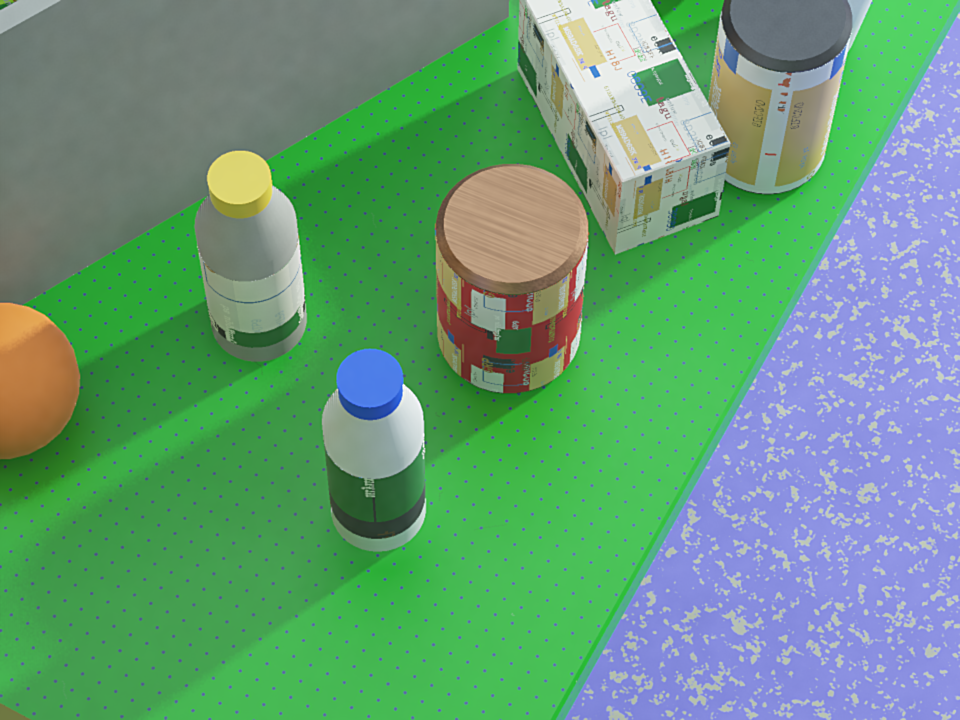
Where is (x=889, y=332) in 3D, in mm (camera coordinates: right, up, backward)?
(358, 24, -2294)

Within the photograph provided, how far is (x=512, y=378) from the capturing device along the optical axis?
4.356 ft

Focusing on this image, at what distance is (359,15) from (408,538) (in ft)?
0.90

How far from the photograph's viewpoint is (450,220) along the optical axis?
1267 millimetres

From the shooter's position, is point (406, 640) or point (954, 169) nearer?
point (406, 640)

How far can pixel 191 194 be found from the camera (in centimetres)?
139.2

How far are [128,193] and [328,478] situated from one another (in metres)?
0.20

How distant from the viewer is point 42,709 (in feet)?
4.14

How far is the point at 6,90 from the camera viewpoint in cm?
122.0

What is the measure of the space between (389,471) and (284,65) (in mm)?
247

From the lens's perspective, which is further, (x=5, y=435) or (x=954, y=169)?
(x=954, y=169)

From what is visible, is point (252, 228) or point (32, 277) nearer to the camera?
point (252, 228)

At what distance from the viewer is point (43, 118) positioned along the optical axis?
1.25 m

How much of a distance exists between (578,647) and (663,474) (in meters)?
0.10

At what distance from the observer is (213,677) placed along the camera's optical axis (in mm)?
1271

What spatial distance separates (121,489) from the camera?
4.329 ft

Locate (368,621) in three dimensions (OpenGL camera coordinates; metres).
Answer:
(-0.055, -0.128, -1.286)
